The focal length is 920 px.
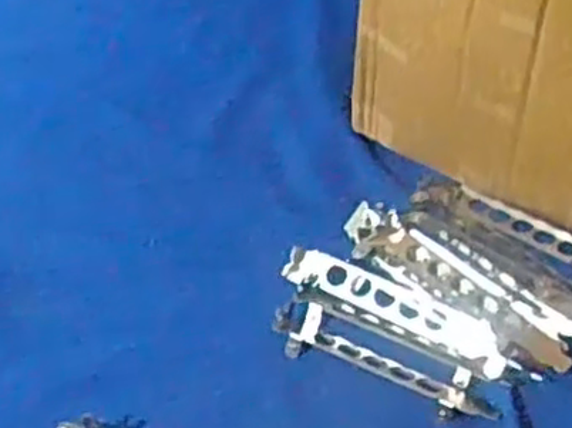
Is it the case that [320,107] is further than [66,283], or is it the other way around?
[320,107]

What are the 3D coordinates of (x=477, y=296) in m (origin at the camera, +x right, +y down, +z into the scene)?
(0.102, 0.044, 0.493)

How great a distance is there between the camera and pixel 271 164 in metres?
0.576

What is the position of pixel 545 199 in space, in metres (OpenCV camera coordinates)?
(0.149, -0.008, 0.533)

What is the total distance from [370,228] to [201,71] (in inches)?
9.38

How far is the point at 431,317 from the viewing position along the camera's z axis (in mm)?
486

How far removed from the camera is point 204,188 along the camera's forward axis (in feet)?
1.862

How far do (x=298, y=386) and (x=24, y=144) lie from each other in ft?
0.886

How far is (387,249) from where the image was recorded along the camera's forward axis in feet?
1.667

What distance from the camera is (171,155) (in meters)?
0.597

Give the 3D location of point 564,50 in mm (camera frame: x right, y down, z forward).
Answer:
(136, -80, 458)

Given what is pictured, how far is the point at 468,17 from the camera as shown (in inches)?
18.89

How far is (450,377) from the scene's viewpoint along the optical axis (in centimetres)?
46.6

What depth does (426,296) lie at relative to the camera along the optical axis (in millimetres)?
493

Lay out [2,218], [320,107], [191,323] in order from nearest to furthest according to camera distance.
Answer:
[191,323]
[2,218]
[320,107]

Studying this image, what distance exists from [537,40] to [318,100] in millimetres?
190

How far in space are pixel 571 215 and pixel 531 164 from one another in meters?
0.040

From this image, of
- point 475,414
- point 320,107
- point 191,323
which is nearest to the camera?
point 475,414

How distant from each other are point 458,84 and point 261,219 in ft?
0.449

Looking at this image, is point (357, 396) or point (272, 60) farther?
point (272, 60)

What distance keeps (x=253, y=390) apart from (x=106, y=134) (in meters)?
0.237

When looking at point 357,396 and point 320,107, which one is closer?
point 357,396

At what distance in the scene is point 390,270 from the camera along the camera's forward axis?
50.4 centimetres
